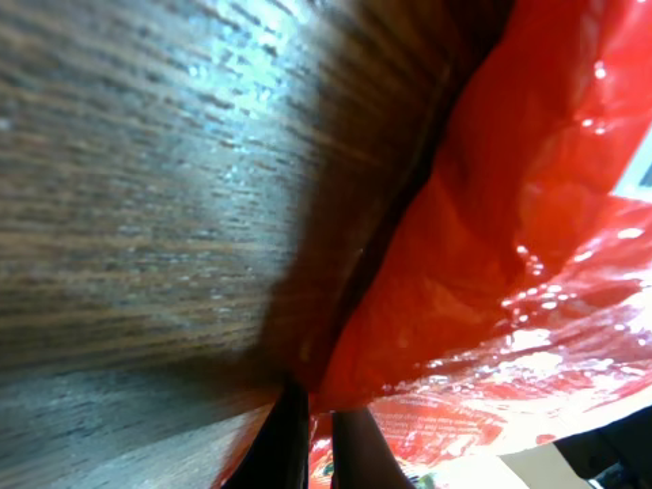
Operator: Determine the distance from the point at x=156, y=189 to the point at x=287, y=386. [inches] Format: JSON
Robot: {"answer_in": 2.3}
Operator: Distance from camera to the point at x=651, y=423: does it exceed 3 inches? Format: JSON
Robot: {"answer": true}
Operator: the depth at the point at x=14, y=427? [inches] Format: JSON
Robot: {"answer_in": 1.8}
